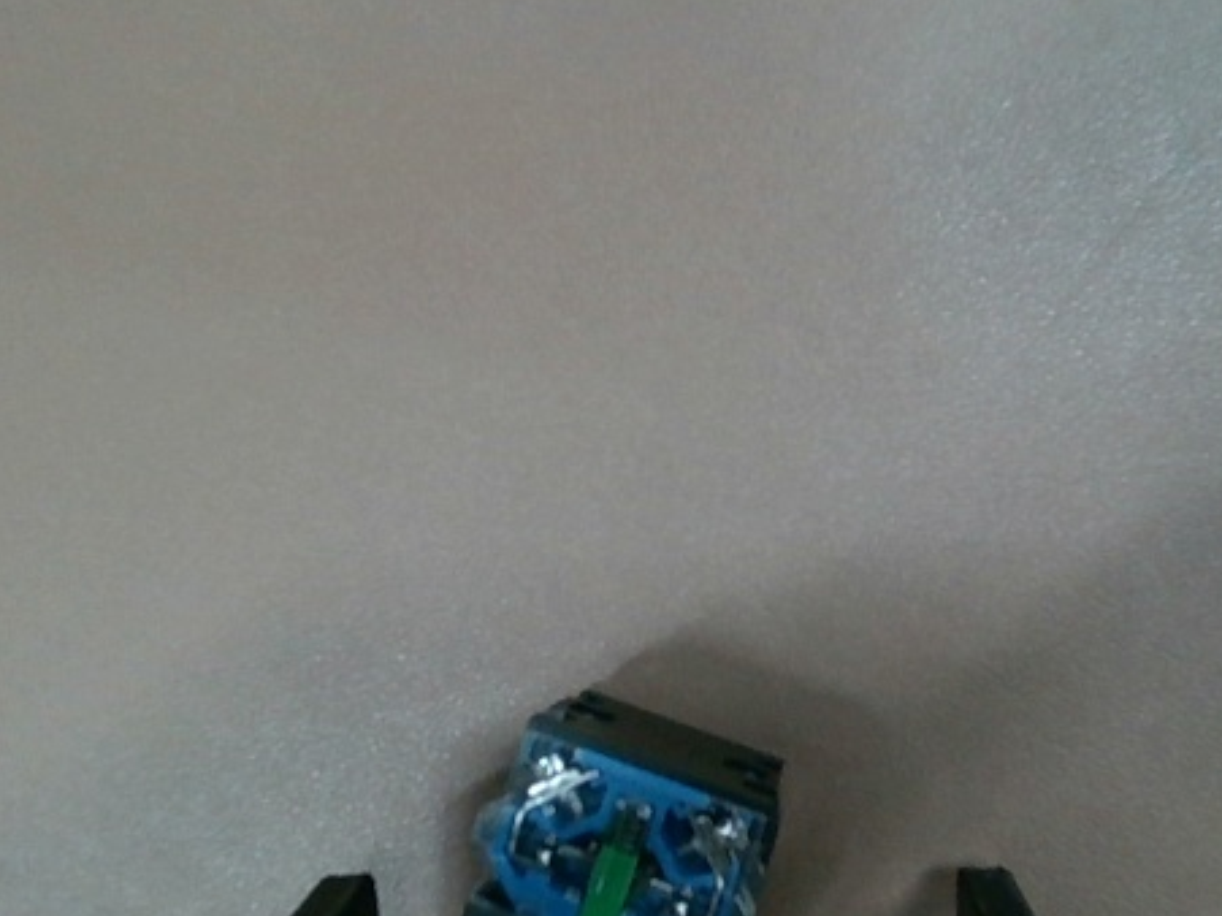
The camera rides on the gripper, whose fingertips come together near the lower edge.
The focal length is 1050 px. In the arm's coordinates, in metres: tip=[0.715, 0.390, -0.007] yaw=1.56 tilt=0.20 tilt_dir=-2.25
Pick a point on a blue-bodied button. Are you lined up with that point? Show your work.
Blue-bodied button: at (635, 846)
Where the gripper would land: (668, 895)
Error right in the image ~ 0.003 m
Error up in the image ~ 0.018 m
Image right, in the arm's axes = (cos(yaw), sin(yaw)) = (cos(1.56), sin(1.56)) = (0.011, 1.000)
Image up, in the arm's axes = (-sin(yaw), cos(yaw)) = (-1.000, 0.011)
Move = error right * image right + error up * image up = 0.003 * (0.011, 1.000) + 0.018 * (-1.000, 0.011) = (-0.018, 0.003) m
Goal = tip + move = (0.715, 0.390) + (-0.018, 0.003) = (0.697, 0.393) m
Distance to move = sqrt((-0.018)**2 + 0.003**2) = 0.018 m
Lined up (within 0.02 m)? 0.018 < 0.02, so yes
